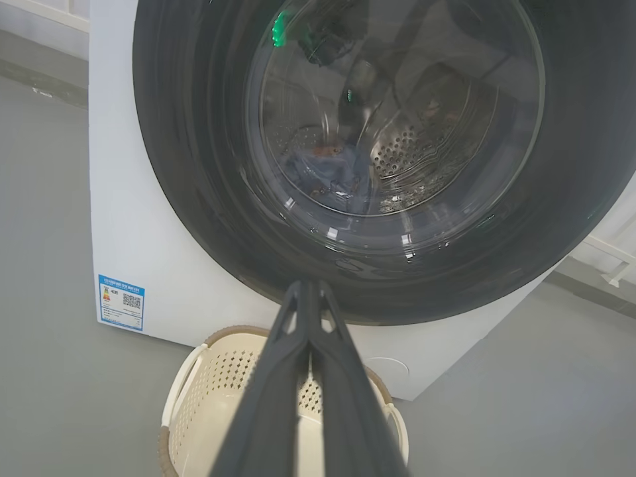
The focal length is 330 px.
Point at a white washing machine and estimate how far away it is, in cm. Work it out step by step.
Location: (455, 186)
Edges: (91, 199), (615, 199)
Apparent span = 615 − 91 = 524 px
True span ≈ 55.8 cm
Distance from the camera = focal length × true span / apparent span = 330 × 55.8 / 524 = 35.1 cm
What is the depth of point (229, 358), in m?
0.475
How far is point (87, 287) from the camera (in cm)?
55.7
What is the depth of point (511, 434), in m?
0.618
